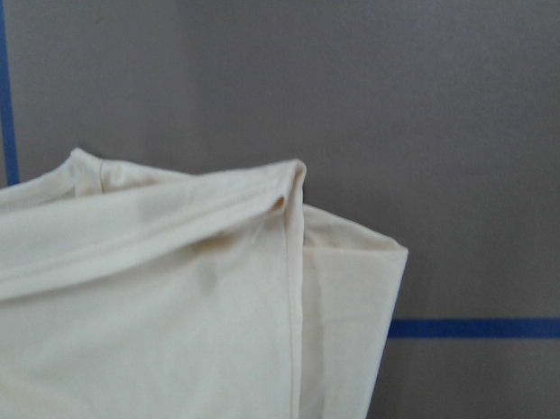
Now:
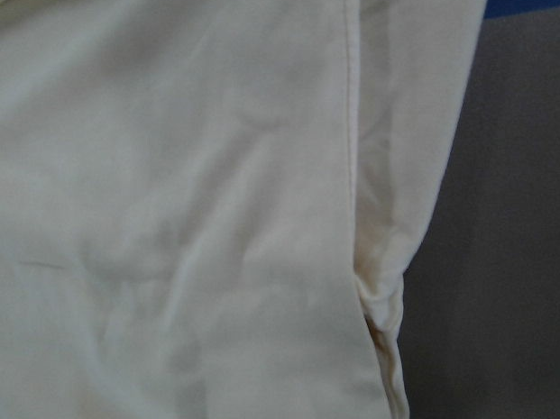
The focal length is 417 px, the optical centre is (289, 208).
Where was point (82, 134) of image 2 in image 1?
[118, 377]
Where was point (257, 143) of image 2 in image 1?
[236, 401]
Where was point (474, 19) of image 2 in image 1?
[377, 351]
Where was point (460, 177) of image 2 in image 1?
out of view
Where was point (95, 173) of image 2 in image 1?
[125, 401]
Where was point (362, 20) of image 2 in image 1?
[307, 333]
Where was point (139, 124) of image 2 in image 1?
[157, 376]
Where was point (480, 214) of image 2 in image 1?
out of view
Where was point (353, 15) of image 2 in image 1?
[302, 329]
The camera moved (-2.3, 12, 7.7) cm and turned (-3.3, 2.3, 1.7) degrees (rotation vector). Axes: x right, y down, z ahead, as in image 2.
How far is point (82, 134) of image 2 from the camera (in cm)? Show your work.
In image 1: (118, 377)
Lens distortion: small
Without the rotation = (118, 377) rotated by (3.3, -2.3, -1.7) degrees = (107, 357)
Parallax in y = 357 − 134 = 223 px
Pixels from centre = 357 − 208 = 149 px
Depth = (focal length × move down − pixels from centre × move ahead) ÷ parallax = (417 × 12 − 149 × 7.7) ÷ 223 = (5004 − 1147.3) ÷ 223 = 3856.7 ÷ 223 = 17.3 cm
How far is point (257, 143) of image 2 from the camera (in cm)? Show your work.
In image 1: (236, 401)
Lens distortion: small
Without the rotation = (236, 401) rotated by (3.3, -2.3, -1.7) degrees = (226, 375)
Parallax in y = 375 − 143 = 232 px
Pixels from centre = 375 − 208 = 167 px
Depth = (focal length × move down − pixels from centre × move ahead) ÷ parallax = (417 × 12 − 167 × 7.7) ÷ 232 = (5004 − 1285.9) ÷ 232 = 3718.1 ÷ 232 = 16.0 cm
